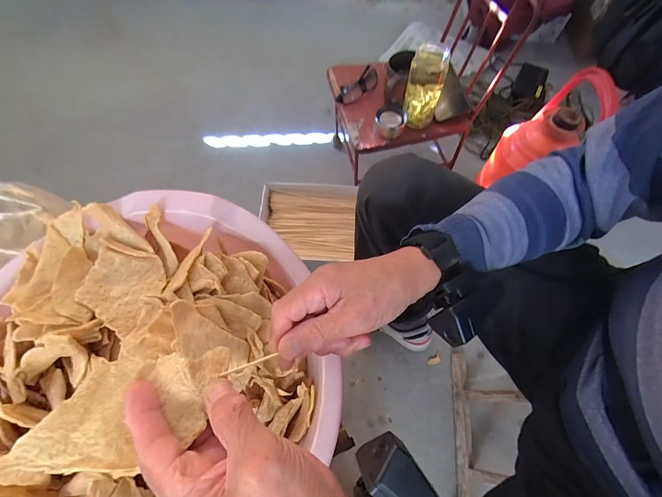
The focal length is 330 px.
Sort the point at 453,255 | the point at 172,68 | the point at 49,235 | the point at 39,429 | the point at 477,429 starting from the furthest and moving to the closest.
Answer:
the point at 172,68, the point at 477,429, the point at 49,235, the point at 453,255, the point at 39,429

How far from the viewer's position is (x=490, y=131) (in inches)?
41.08

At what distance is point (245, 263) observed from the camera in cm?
34.5

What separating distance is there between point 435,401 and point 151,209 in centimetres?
65.4

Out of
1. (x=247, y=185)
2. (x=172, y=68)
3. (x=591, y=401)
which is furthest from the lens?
(x=172, y=68)

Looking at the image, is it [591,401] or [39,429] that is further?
[591,401]

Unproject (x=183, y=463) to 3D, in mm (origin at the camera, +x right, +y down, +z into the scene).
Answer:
(-83, 122, 185)

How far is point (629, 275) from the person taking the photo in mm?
347

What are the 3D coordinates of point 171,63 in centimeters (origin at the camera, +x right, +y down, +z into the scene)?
(-53.2, -61.5, 108.4)

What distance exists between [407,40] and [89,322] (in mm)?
1467

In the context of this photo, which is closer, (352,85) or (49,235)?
(49,235)

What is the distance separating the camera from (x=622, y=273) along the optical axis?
356mm

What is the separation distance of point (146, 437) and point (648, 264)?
1.550 ft

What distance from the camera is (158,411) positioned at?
0.682 ft

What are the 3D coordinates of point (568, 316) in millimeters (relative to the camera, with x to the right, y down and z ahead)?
(260, 74, 356)

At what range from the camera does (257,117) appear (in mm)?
1140

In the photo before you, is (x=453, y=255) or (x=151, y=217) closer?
(x=453, y=255)

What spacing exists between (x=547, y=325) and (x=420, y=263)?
20.5 cm

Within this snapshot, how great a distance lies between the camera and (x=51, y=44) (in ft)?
3.846

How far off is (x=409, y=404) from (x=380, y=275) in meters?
0.558

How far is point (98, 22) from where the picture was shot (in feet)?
3.829

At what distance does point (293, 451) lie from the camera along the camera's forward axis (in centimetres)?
18.4

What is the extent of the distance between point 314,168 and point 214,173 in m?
0.293
